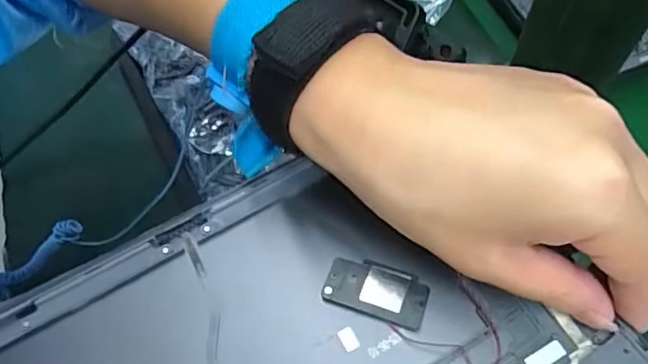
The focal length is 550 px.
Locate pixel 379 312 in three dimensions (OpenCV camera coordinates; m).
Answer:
(0.021, 0.051, 0.212)

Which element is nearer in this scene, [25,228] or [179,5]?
[179,5]

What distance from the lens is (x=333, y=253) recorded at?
0.225m

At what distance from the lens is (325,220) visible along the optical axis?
0.770 feet

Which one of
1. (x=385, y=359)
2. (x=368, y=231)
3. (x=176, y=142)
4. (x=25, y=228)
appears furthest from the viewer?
(x=25, y=228)

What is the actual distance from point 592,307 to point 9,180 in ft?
1.289

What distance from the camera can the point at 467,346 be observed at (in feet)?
0.665

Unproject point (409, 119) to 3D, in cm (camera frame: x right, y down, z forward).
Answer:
(2.7, -2.0, 17.1)

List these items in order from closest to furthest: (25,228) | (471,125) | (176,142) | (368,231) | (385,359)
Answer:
(471,125) → (385,359) → (368,231) → (176,142) → (25,228)

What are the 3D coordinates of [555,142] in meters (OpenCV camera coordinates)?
(0.065, -0.011, 0.154)

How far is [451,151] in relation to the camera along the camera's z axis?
16.1 centimetres

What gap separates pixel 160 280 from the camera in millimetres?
228

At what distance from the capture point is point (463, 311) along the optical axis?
0.209m

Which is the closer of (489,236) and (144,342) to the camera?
(489,236)

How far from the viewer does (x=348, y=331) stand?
21.0cm

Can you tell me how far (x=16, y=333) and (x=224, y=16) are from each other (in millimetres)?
151

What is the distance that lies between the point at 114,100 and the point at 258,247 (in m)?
0.276

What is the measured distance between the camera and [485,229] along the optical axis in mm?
168

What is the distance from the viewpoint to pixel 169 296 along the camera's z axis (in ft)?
0.742

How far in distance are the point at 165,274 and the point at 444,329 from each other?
116 mm

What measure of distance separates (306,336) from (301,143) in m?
0.077

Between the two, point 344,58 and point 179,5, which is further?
point 179,5

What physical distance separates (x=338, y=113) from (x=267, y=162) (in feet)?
0.211
